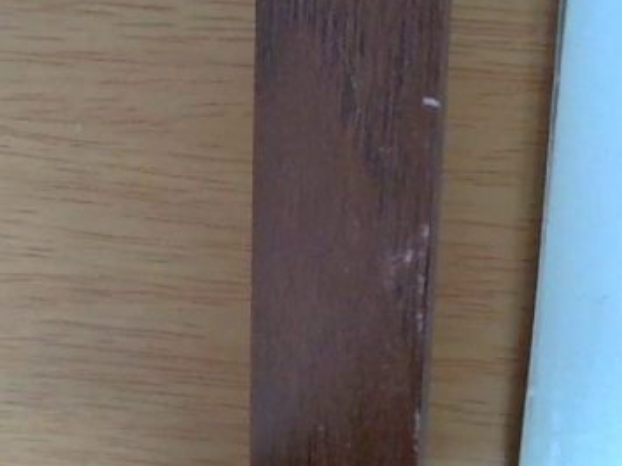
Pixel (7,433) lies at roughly 11.1 cm from the camera.
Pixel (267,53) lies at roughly 8.1 cm from the camera.
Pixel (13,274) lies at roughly 10.7 cm from the camera.
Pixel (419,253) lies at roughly 7.8 cm from the camera.
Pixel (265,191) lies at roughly 8.2 cm from the camera.
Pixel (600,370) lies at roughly 9.7 cm from the camera.
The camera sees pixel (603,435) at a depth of 9.8 cm.
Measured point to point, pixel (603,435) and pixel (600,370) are 1.0 cm apart.
